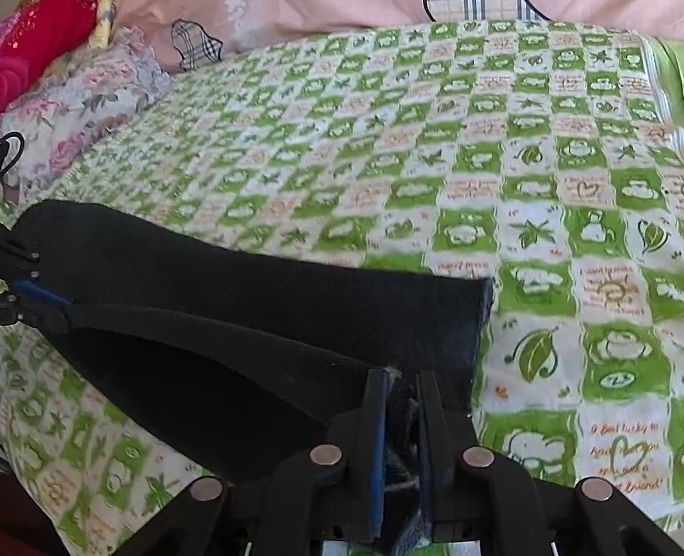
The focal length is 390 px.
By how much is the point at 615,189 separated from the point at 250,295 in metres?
0.24

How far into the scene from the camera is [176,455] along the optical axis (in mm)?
172

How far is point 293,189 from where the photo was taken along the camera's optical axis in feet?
1.13

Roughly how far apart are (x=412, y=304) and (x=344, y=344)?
0.03m

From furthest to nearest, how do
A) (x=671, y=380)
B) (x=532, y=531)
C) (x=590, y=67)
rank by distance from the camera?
(x=590, y=67)
(x=671, y=380)
(x=532, y=531)

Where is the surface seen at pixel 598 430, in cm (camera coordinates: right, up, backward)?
(9.5, -5.9, -11.5)

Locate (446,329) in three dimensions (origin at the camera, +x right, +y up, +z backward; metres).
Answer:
(0.040, -0.020, -0.144)

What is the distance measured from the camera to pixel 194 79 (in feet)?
2.14

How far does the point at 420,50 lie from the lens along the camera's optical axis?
0.44 metres

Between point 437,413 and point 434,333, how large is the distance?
55 mm

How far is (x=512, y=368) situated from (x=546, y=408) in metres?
0.02

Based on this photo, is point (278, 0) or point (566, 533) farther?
point (278, 0)

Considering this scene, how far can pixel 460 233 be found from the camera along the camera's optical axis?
8.81 inches

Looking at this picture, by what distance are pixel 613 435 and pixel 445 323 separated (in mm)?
82

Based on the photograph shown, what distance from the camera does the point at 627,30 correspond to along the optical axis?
32.6 centimetres

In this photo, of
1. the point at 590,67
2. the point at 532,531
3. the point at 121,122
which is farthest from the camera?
the point at 121,122

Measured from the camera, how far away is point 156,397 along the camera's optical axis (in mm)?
192

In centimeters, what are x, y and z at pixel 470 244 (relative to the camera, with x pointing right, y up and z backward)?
(7.4, 1.9, -21.4)

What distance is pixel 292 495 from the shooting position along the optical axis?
0.221 feet

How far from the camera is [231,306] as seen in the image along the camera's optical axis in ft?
0.66

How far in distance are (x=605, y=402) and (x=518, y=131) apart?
24.8 cm

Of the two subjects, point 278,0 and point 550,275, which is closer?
point 550,275

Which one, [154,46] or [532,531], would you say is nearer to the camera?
[532,531]
